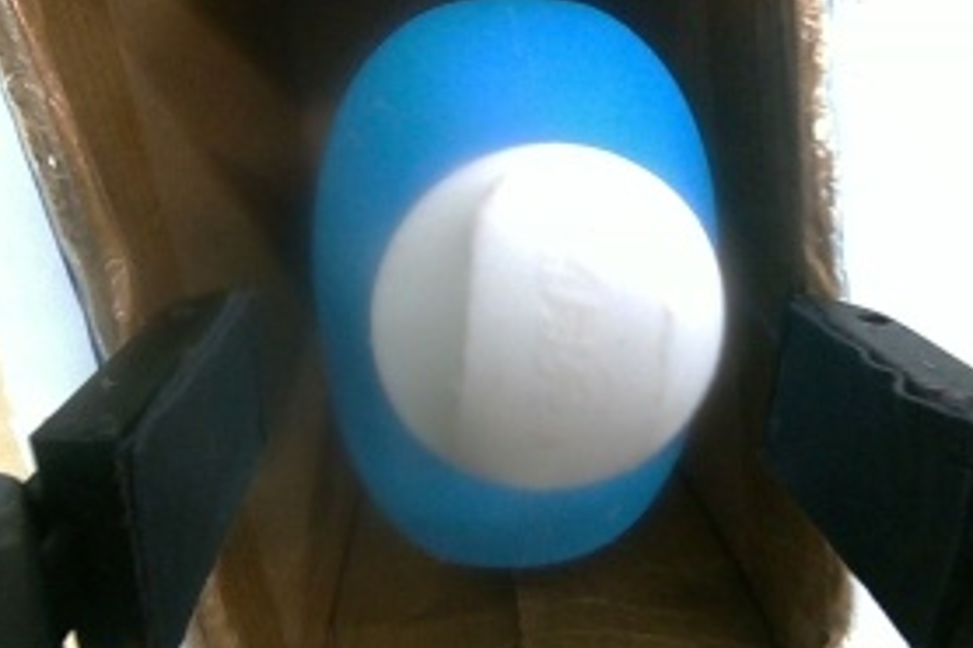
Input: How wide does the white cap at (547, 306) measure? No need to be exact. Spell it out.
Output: three centimetres
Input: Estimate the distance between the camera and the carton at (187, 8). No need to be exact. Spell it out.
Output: fifteen centimetres
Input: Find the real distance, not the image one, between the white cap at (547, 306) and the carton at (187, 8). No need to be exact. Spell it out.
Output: twelve centimetres
